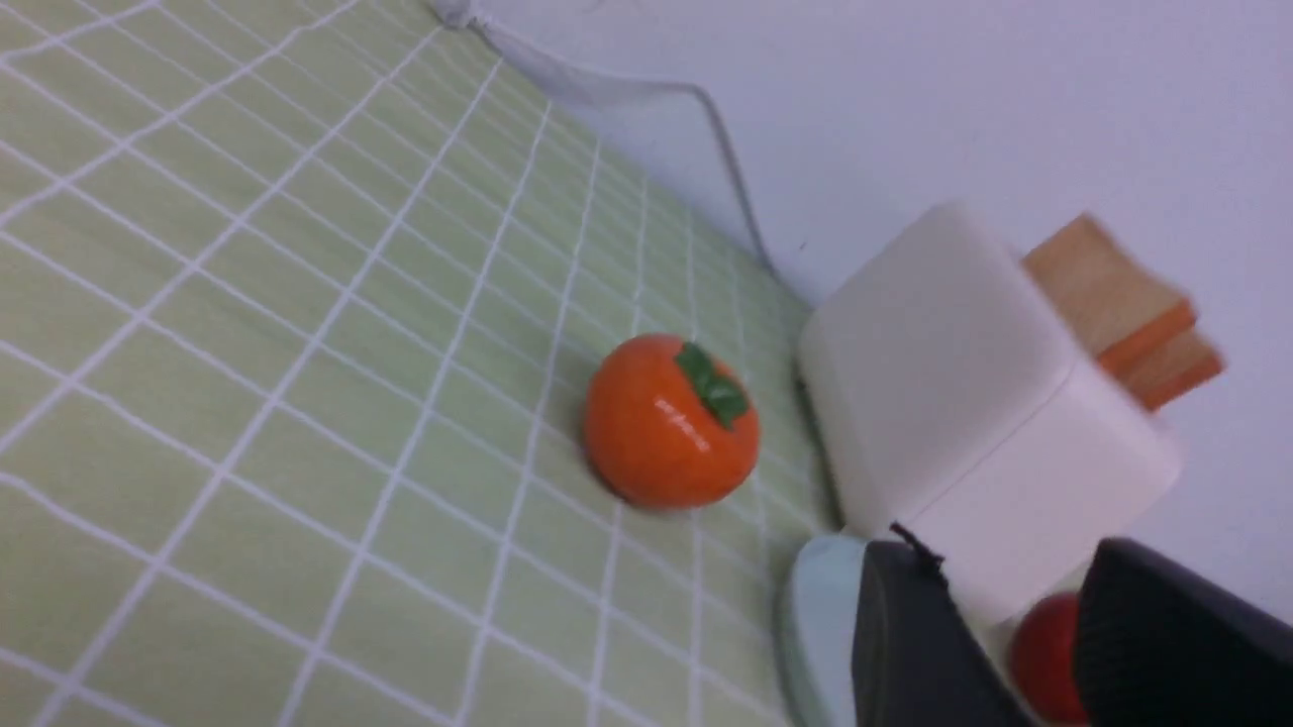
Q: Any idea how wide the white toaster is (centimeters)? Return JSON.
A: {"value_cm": 15.9}
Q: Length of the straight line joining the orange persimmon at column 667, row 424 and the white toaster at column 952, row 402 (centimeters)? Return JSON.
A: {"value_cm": 20.6}
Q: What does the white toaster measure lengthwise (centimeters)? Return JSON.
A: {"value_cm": 23.8}
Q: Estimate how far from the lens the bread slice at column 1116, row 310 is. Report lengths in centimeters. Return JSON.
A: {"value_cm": 51.0}
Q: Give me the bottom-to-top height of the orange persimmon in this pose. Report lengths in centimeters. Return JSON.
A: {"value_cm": 6.0}
